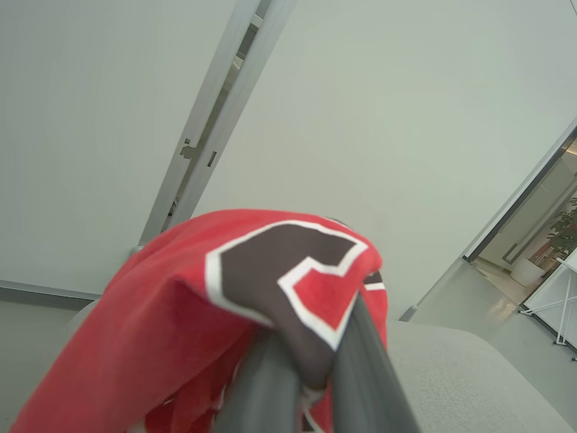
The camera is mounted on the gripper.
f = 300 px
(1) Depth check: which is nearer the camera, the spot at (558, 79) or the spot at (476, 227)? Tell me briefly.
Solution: That would be the spot at (558, 79).
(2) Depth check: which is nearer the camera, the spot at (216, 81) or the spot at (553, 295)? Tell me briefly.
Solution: That would be the spot at (216, 81).
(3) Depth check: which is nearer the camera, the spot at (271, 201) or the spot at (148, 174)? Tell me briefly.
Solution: That would be the spot at (148, 174).
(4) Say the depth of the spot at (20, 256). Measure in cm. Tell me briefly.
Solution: The spot at (20, 256) sits about 61.6 cm away.
